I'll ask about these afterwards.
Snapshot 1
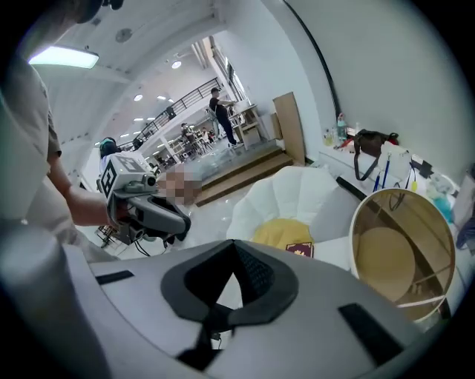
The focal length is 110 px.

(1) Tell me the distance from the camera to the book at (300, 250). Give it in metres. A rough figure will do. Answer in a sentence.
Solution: Measured from the camera, the book at (300, 250) is 0.5 metres away.
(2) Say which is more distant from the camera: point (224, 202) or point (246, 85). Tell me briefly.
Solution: For point (224, 202) versus point (246, 85), the deeper object is point (246, 85).
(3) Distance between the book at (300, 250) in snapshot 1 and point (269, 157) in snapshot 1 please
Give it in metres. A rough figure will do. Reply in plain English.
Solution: Straight-line distance, the book at (300, 250) in snapshot 1 to point (269, 157) in snapshot 1: 1.7 metres.
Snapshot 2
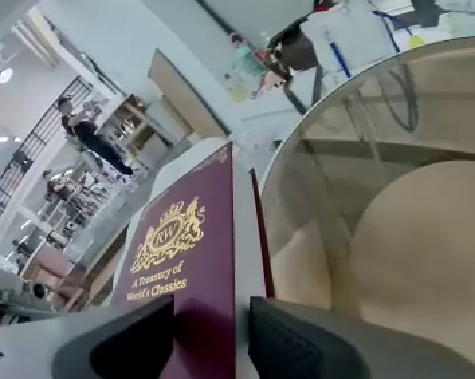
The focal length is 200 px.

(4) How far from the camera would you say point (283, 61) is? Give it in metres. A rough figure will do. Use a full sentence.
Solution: The distance between the camera and point (283, 61) comes out to 0.8 metres.
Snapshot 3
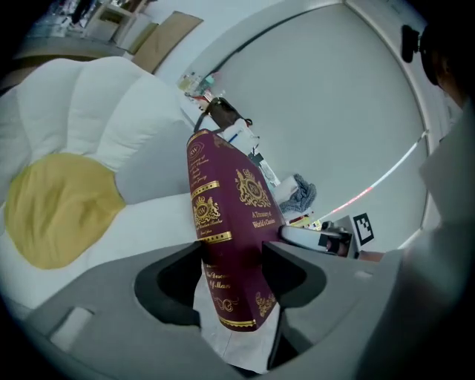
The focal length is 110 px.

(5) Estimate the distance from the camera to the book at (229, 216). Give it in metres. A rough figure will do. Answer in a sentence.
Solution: Along the camera's viewing axis, the book at (229, 216) is 0.1 metres out.
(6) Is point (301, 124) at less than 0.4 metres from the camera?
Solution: no
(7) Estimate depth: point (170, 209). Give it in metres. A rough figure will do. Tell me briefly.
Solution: The z-distance from the camera to point (170, 209) is 0.3 metres.
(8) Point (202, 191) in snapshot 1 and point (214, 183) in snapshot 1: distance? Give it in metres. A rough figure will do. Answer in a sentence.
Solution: Taking depth into account, point (202, 191) in snapshot 1 and point (214, 183) in snapshot 1 are 0.3 metres apart.
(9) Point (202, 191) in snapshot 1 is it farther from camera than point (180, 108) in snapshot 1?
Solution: no
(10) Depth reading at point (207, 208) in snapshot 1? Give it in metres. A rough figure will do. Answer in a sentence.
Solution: The camera sees point (207, 208) in snapshot 1 at a depth of 1.8 metres.
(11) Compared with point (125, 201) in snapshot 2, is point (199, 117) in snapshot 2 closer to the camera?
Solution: yes
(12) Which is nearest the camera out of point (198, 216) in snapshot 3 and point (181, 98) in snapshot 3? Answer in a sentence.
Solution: For point (198, 216) in snapshot 3 versus point (181, 98) in snapshot 3, closer to the camera is point (198, 216) in snapshot 3.
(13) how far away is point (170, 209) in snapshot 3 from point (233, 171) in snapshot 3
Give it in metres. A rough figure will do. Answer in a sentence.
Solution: From point (233, 171) in snapshot 3 to point (170, 209) in snapshot 3 it is 0.3 metres.
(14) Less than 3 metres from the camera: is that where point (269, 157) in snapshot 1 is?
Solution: yes
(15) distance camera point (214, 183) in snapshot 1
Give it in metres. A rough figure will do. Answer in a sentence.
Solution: From the look of it, point (214, 183) in snapshot 1 is 2.1 metres from the camera.
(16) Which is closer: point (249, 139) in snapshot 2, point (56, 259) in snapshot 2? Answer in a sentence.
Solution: Weighing point (249, 139) in snapshot 2 against point (56, 259) in snapshot 2 for camera distance, the nearer is point (249, 139) in snapshot 2.
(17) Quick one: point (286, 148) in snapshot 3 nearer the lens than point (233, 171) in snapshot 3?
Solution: no
